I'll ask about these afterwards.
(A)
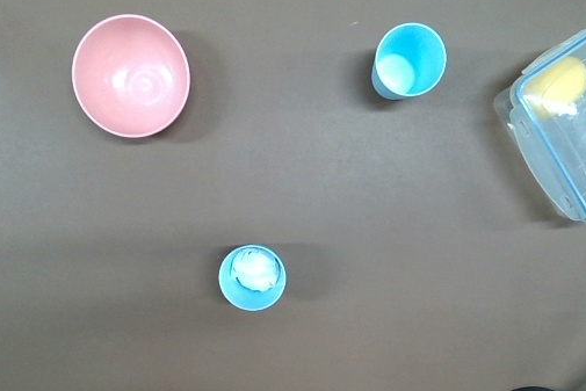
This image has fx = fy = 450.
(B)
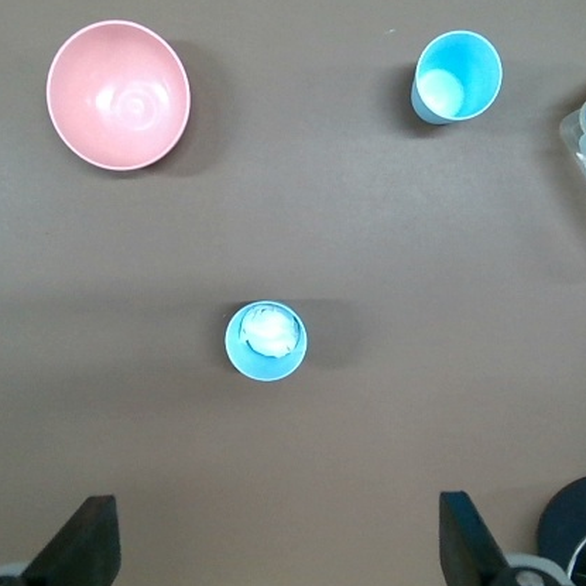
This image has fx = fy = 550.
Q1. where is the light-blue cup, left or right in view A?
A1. right

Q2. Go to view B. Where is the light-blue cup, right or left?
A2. right

